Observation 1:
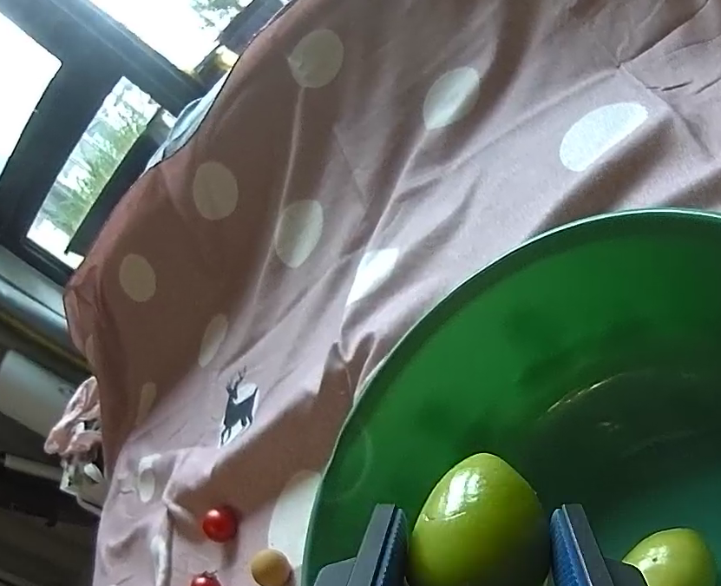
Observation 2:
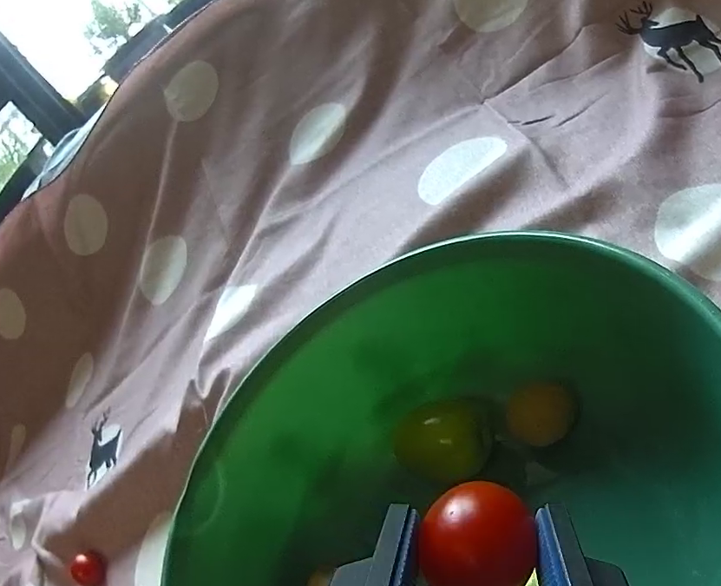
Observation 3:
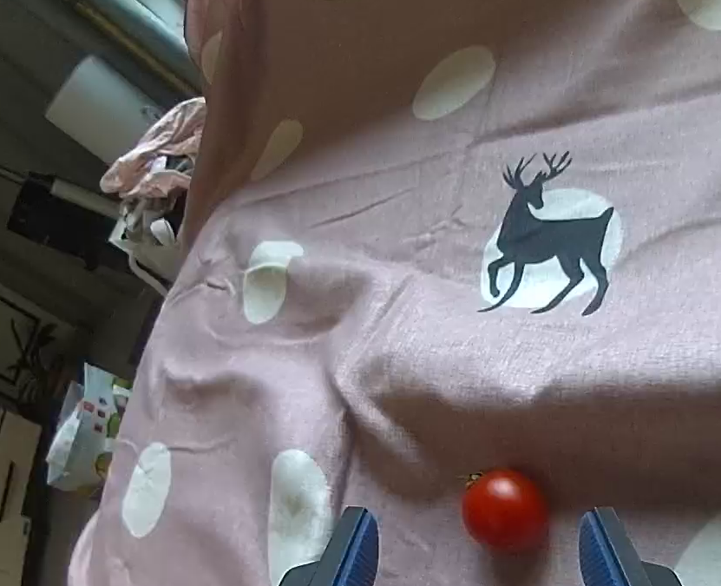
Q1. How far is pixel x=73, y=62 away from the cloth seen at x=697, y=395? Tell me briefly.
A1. About 48.6 inches.

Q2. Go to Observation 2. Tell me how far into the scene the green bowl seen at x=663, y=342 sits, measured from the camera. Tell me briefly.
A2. 5.2 inches from the camera.

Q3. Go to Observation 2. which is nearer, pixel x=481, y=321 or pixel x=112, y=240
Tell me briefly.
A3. Pixel x=481, y=321 is nearer.

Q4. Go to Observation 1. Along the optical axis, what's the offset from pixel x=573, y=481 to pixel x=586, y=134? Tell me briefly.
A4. Estimated 5.2 inches.

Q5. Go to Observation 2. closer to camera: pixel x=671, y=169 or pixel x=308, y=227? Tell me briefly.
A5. Pixel x=671, y=169, I think.

